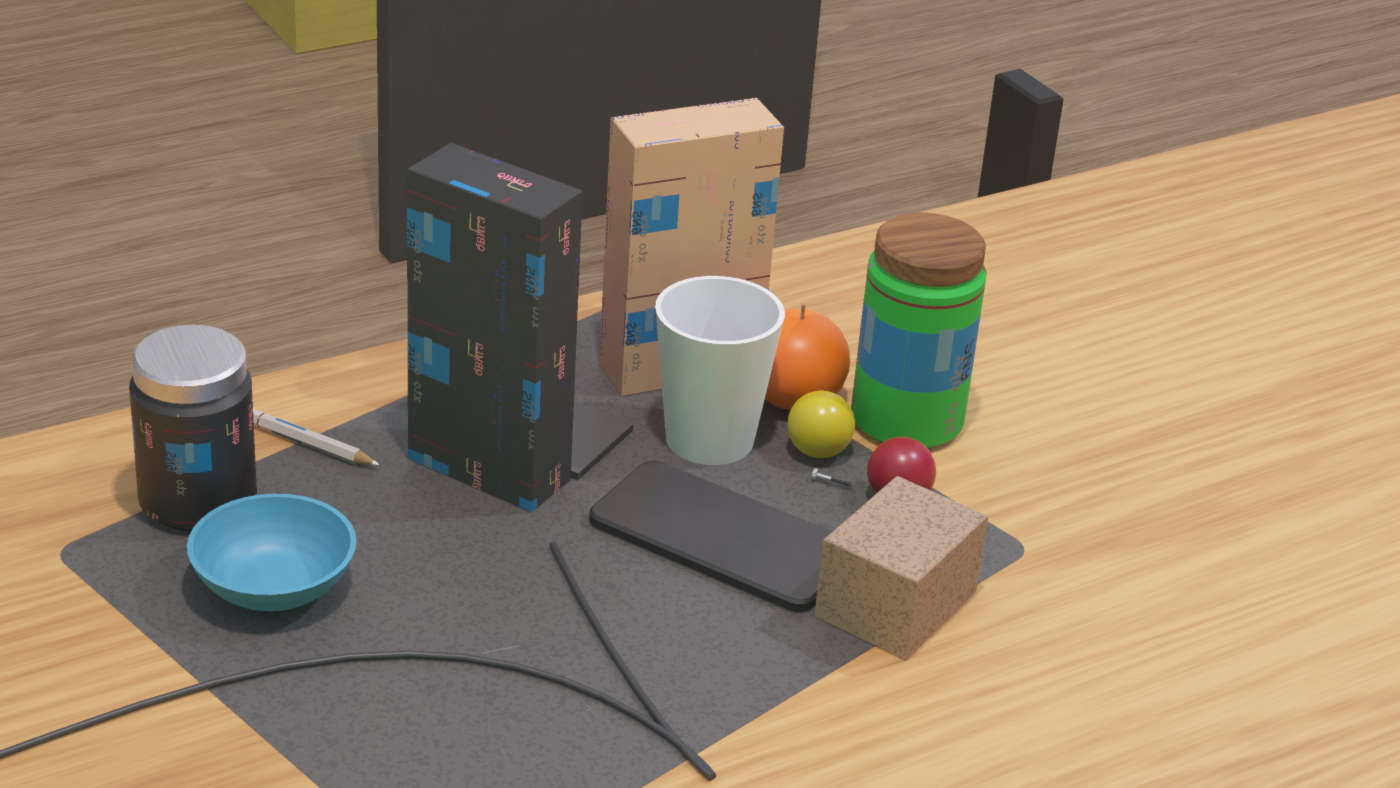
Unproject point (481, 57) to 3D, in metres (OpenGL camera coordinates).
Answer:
(-0.246, 0.379, -2.720)

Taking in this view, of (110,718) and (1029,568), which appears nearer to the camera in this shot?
(110,718)

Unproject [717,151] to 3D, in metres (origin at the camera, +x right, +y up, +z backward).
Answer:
(0.010, 0.141, -1.403)

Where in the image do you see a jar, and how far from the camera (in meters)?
(919,328), 1.392 meters

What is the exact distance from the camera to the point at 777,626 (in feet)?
4.26

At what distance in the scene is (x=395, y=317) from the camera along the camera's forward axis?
2710mm

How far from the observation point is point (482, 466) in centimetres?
137.2

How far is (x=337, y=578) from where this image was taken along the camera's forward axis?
1.27m

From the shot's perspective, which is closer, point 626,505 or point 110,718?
point 110,718

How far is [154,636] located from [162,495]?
93 mm

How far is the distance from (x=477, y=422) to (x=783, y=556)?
7.40 inches

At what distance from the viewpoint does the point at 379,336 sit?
2675mm

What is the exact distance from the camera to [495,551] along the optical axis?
133.7cm

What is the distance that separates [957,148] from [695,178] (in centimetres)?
177.6

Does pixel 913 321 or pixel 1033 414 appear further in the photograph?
pixel 1033 414

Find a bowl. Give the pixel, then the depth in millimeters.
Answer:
(271, 550), 1316 millimeters

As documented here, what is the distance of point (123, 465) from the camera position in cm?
138.2

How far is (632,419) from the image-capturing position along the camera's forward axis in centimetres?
145.3

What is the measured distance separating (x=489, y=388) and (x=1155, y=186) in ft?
2.03
